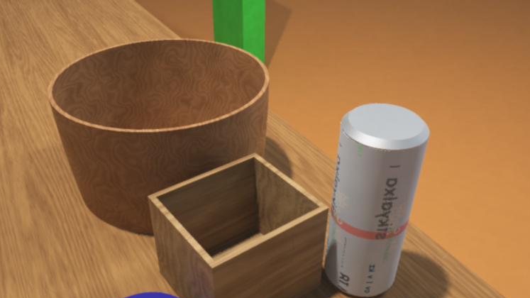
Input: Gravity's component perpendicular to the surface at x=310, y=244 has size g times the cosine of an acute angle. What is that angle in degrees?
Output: Approximately 90°
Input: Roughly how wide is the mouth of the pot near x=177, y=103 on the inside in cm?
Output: Approximately 18.0 cm
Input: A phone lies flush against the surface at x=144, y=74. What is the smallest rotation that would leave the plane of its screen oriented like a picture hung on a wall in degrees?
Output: Approximately 2°
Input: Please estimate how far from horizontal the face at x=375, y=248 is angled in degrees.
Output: Approximately 90°
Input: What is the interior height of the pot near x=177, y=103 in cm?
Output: Approximately 10.0 cm
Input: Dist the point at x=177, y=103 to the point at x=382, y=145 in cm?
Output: Approximately 30.6 cm
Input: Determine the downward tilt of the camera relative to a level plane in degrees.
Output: Approximately 33°
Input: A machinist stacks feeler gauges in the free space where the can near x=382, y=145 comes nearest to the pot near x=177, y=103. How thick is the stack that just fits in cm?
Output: Approximately 8.8 cm
